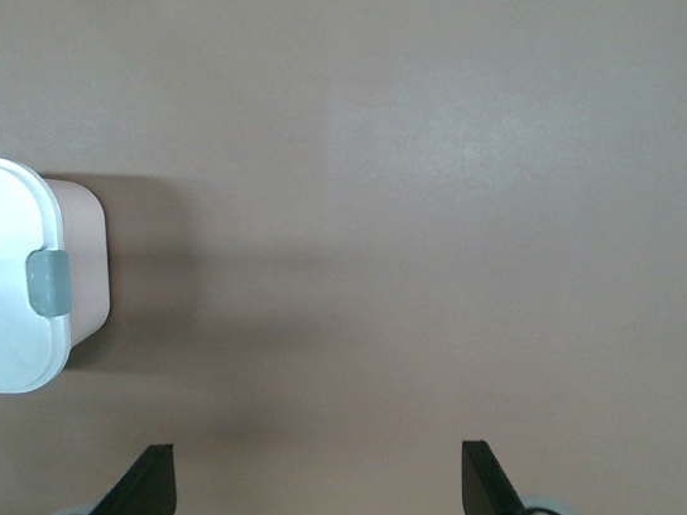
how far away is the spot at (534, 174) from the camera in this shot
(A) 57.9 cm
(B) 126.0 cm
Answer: (A) 57.9 cm
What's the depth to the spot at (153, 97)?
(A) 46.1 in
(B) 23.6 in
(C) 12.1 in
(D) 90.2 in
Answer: (B) 23.6 in
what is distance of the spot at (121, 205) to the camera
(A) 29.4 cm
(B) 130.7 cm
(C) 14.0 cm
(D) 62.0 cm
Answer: (D) 62.0 cm
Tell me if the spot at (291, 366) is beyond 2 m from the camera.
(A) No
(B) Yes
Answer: (A) No
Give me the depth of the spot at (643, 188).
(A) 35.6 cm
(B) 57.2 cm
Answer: (B) 57.2 cm
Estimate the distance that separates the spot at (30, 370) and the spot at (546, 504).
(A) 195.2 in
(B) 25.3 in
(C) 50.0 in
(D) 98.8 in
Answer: (B) 25.3 in
